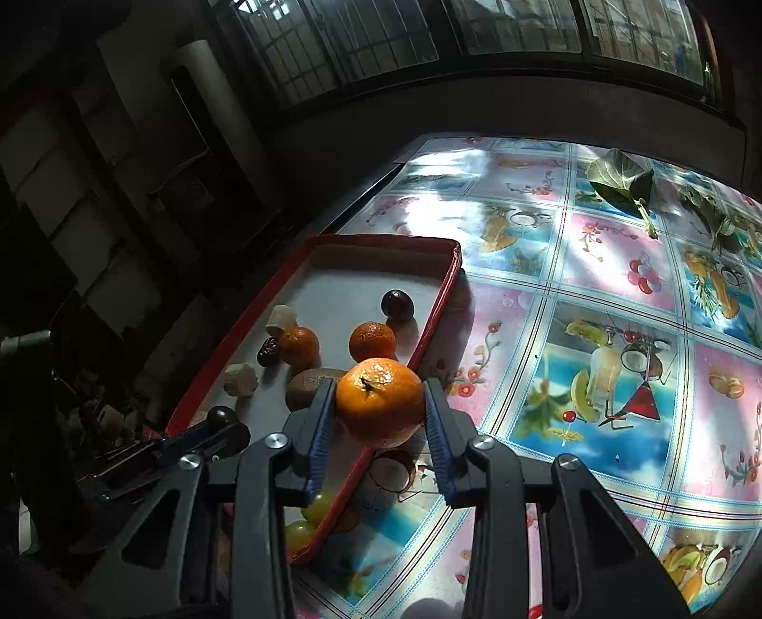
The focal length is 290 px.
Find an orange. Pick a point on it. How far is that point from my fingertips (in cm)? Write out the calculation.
Where the fingertips would meet: pixel (380, 394), depth ≈ 12.9 cm
Orange: pixel (379, 396), depth ≈ 10.3 cm
Forward = object depth - fingertip depth = 10.3 - 12.9 = -2.6 cm
Right of the fingertips ≈ 0.0 cm
Down from the fingertips ≈ -0.7 cm
Distance = sqrt(forward^2 + right^2 + down^2) = sqrt((-2.6)^2 + 0.0^2 + (-0.7)^2) = 2.7 cm
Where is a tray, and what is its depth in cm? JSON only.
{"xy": [334, 280], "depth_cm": 32.5}
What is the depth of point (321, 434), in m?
0.085
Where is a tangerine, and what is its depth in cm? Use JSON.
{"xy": [300, 346], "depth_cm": 23.8}
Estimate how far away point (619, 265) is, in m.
0.206
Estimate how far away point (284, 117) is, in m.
1.515
